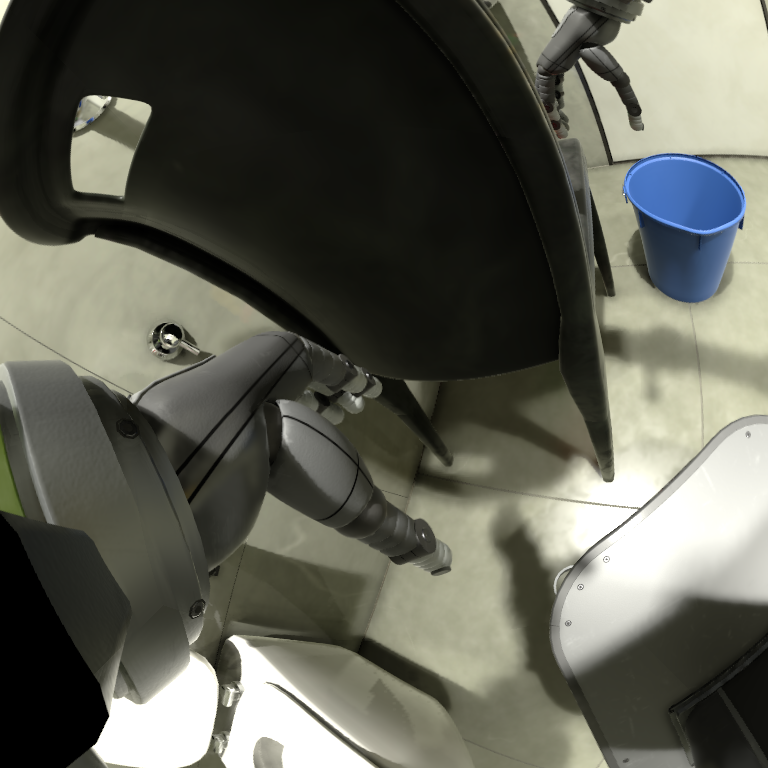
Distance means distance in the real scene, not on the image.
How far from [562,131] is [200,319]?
50.4cm

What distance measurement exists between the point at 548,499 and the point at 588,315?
1.640 feet

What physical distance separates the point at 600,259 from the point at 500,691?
93.9 centimetres

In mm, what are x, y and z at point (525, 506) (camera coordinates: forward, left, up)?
(612, -298, -258)

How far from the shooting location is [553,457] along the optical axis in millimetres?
620

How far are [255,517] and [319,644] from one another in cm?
68.4

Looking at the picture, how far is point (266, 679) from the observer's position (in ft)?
1.041

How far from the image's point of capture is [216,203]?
0.188 m

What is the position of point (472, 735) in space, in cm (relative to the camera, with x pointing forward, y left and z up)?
(39.4, -19.2, -76.4)

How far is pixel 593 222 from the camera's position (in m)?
0.478

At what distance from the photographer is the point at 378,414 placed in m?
0.707

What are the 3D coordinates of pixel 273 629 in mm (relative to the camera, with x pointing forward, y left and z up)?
(488, 216, -479)

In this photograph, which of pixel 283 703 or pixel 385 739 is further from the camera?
pixel 283 703

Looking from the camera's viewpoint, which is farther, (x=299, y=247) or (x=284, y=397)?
(x=299, y=247)

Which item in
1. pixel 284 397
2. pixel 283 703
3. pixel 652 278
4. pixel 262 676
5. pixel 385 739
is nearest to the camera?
pixel 284 397

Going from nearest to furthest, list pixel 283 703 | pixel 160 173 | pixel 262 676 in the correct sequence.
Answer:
1. pixel 160 173
2. pixel 283 703
3. pixel 262 676

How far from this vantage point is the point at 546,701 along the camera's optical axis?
367 millimetres

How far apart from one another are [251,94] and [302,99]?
0.027 m

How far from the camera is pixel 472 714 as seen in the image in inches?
16.84

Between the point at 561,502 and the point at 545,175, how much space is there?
61.9 centimetres

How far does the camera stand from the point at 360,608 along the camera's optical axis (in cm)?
66.6

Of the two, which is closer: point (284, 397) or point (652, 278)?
point (284, 397)

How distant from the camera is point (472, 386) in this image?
32.56 inches
